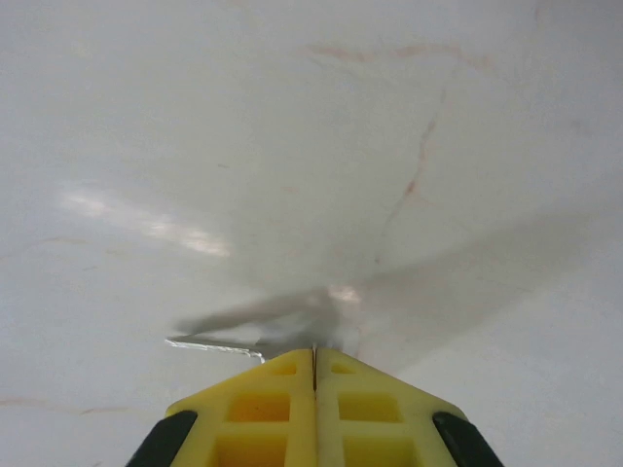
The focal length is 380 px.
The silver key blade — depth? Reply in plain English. It's 12.3 cm away.
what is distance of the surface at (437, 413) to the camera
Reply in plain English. 6.3 cm, roughly.
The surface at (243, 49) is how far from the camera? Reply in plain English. It's 9.2 cm away.
